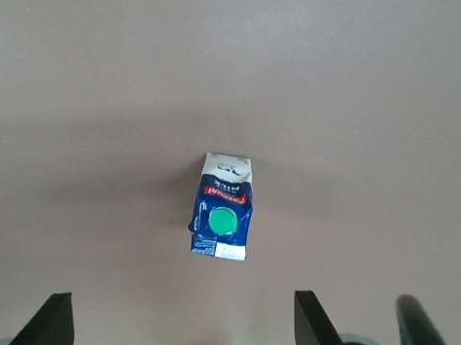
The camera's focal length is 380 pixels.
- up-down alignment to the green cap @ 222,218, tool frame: down by 4.3 cm
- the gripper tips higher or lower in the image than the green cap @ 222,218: lower
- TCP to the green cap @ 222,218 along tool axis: 28.9 cm
